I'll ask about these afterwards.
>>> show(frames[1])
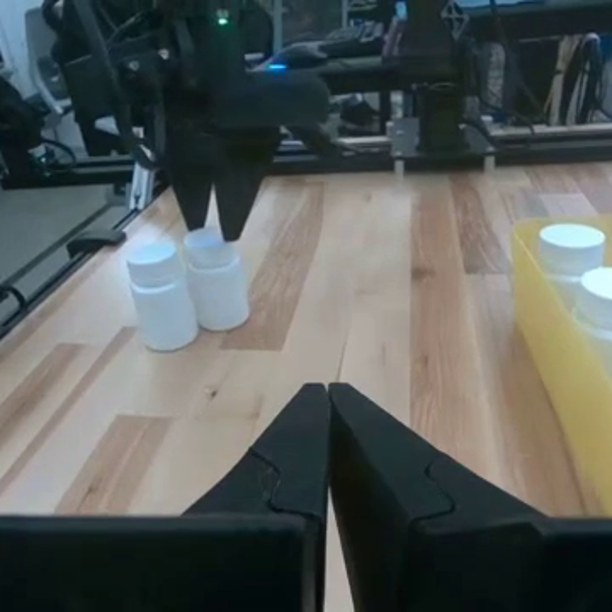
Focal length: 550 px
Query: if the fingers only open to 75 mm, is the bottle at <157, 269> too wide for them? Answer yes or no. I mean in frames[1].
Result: No.
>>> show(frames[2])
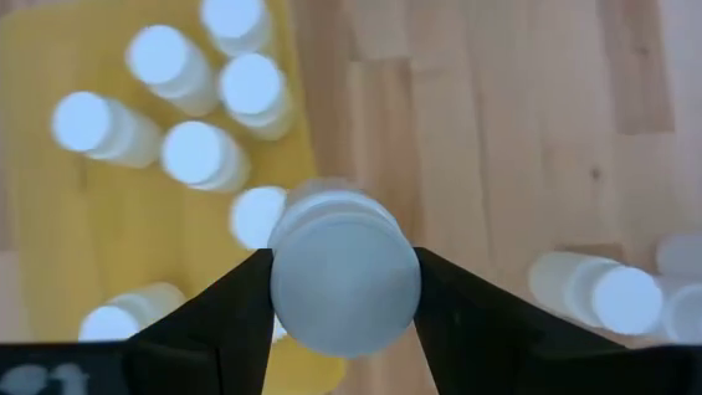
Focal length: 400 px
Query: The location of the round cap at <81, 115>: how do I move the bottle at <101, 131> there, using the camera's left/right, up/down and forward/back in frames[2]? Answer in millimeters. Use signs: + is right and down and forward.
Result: (-12, -10, 1)
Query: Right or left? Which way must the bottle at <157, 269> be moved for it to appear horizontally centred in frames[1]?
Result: right
